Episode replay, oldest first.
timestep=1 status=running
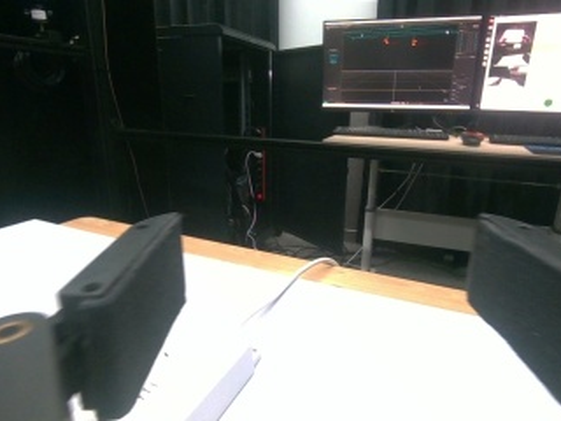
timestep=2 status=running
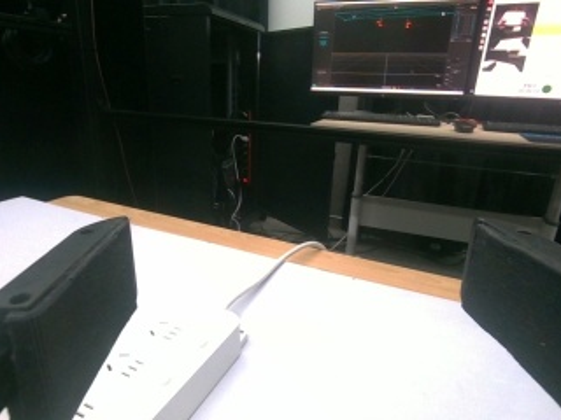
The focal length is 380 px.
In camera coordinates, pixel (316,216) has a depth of 2.11 m.
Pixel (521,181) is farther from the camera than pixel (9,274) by 1.44 m.
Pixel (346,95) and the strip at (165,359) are 1.60 m apart.
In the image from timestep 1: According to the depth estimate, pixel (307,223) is 2.19 m from the camera.
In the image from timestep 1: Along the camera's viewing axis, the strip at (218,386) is 0.26 m out.
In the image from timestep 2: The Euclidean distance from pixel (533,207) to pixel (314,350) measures 1.91 m.
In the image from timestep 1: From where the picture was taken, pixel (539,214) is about 1.81 m away.
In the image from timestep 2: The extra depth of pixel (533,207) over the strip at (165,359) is 1.59 m.
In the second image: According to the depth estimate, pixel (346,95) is 1.69 m from the camera.
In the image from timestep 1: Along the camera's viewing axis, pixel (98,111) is 1.43 m out.
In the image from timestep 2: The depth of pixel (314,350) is 0.32 m.
